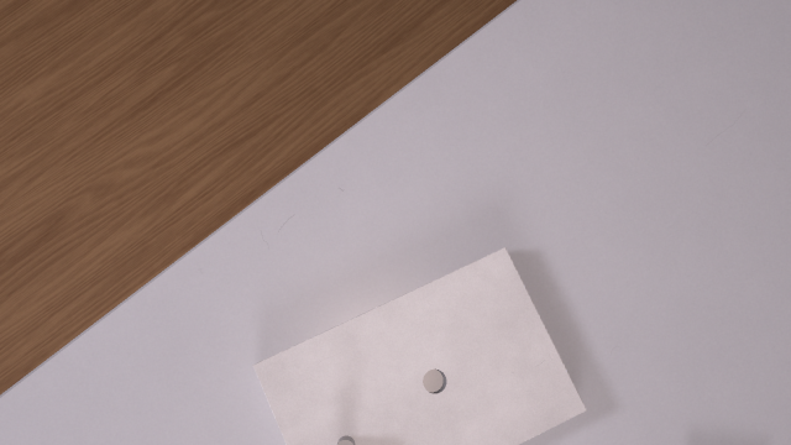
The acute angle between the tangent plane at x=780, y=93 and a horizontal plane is 0 degrees.
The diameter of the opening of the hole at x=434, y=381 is 1.4 cm.
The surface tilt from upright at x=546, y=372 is 90 degrees.
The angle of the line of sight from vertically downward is 11 degrees.
